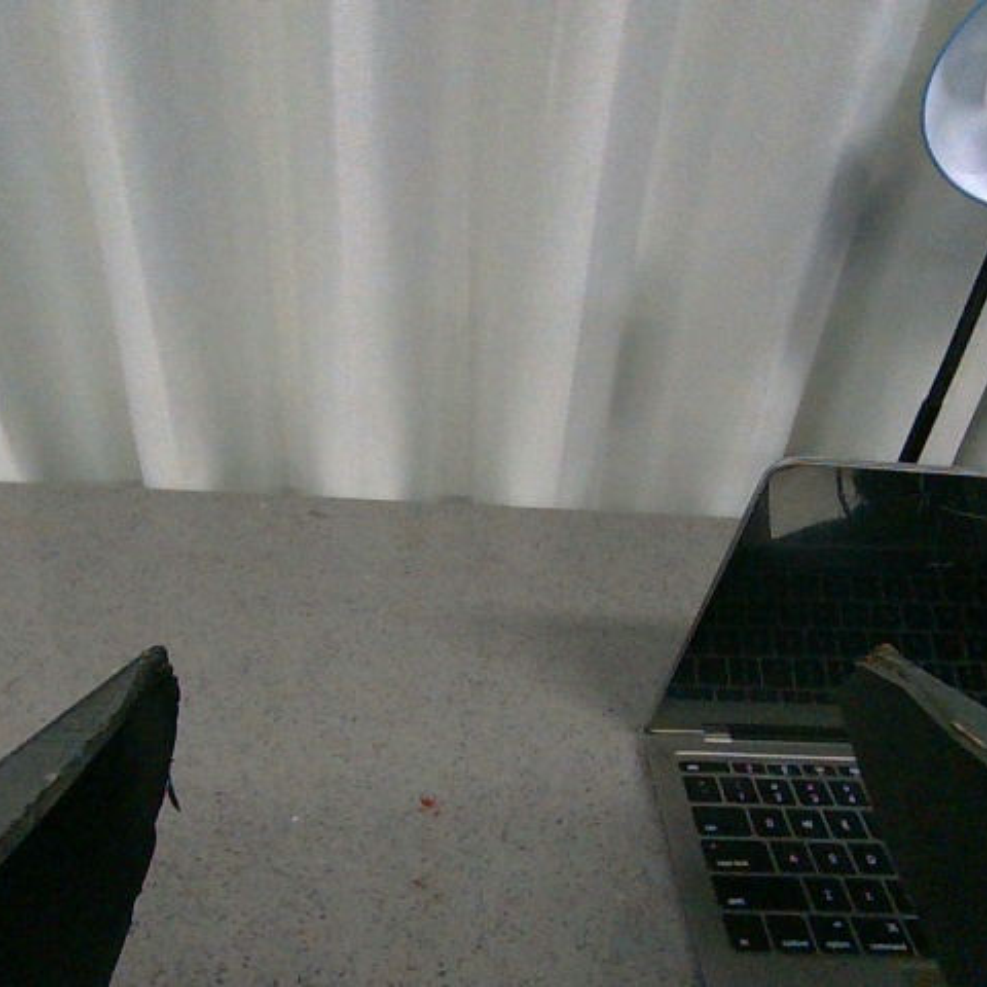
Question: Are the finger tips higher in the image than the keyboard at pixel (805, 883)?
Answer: yes

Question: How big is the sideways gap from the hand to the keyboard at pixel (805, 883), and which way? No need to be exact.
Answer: right: 16cm

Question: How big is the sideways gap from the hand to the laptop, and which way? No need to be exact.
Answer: right: 14cm

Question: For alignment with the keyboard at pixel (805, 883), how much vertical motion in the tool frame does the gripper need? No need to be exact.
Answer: down: 26cm

